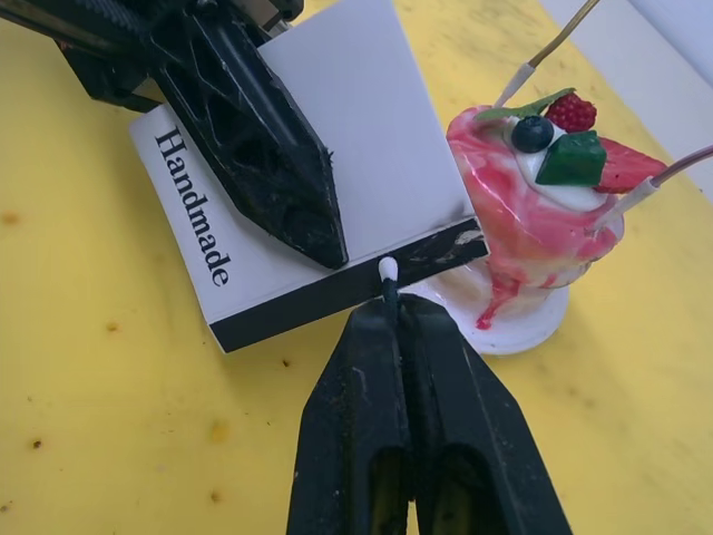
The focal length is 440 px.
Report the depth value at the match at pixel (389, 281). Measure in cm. roughly 10.5 centimeters
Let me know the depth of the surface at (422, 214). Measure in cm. roughly 11.2 centimeters
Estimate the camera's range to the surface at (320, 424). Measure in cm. roughly 6.4 centimeters
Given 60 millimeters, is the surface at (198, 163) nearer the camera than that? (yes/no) no
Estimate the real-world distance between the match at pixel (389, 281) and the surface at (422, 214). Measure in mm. roughly 20 millimeters
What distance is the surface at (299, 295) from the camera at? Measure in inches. roughly 4.8 inches
